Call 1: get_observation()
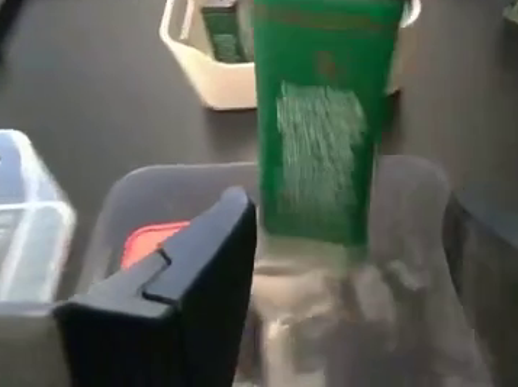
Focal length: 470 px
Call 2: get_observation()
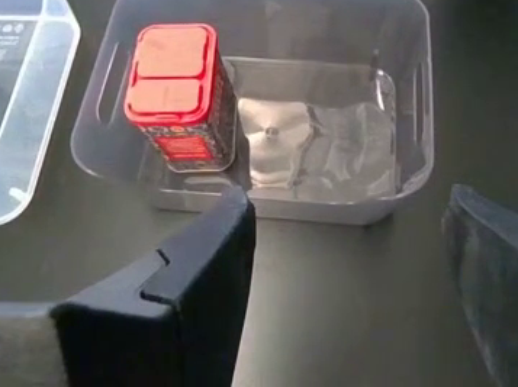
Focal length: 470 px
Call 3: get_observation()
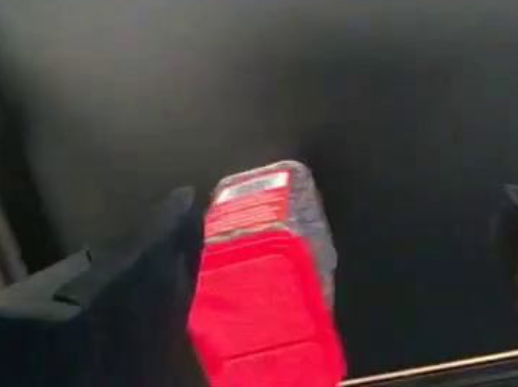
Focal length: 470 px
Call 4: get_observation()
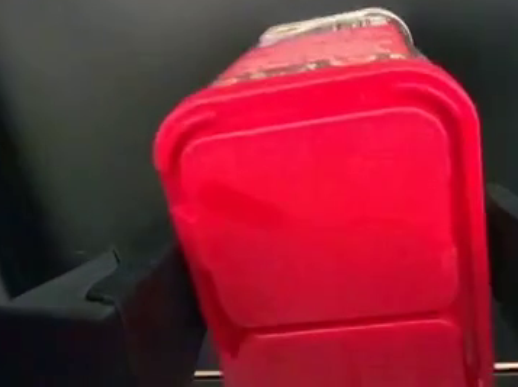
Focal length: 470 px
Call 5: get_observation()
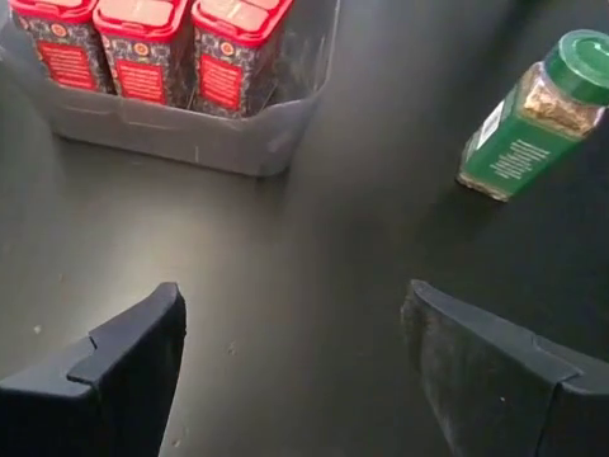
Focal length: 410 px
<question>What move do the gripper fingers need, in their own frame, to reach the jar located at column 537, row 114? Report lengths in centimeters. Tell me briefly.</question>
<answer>Shift 16 centimetres right, 4 centimetres up and 15 centimetres forward.</answer>
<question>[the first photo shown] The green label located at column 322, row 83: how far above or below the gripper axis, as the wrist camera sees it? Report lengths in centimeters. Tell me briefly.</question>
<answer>Nudge it 3 centimetres up.</answer>
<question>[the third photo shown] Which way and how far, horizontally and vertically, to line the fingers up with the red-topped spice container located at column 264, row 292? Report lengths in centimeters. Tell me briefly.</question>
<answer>Adjust 2 centimetres left and 5 centimetres down.</answer>
